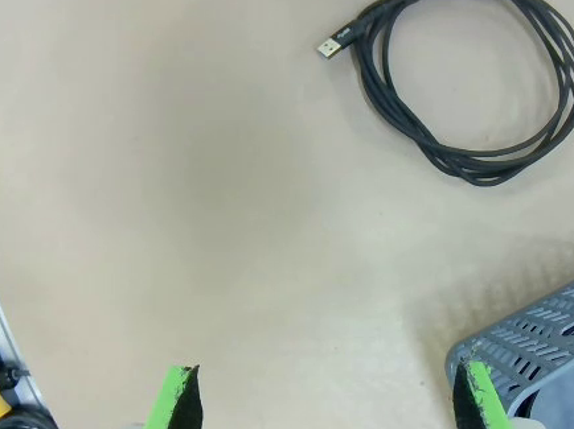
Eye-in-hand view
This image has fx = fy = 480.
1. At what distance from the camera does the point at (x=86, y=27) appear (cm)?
Approximately 33.0 centimeters
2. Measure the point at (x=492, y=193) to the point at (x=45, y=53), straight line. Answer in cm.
Approximately 35.8 centimeters
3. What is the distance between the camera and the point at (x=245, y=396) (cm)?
Approximately 32.7 centimeters
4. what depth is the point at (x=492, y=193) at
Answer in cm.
Approximately 32.9 centimeters
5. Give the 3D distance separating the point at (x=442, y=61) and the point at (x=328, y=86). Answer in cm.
Approximately 8.8 centimeters
